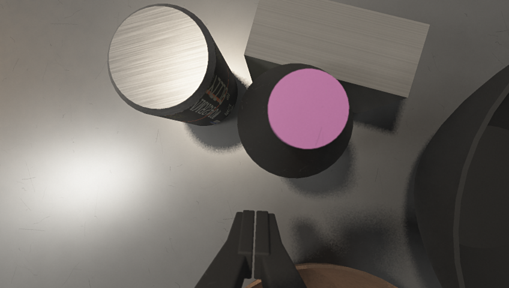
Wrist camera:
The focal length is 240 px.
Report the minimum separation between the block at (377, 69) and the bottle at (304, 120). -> 0.4 centimeters.
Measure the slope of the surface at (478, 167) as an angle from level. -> 0°.
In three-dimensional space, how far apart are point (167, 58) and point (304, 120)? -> 10.8 centimeters.
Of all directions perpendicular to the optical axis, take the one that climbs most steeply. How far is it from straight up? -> 86°.
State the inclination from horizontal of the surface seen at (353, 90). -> 90°.
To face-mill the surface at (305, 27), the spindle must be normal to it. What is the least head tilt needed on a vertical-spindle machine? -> 0°.
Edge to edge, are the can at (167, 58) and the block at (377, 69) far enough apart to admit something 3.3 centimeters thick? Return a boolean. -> False
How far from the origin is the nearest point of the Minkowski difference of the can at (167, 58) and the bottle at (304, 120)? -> 2.5 centimeters.
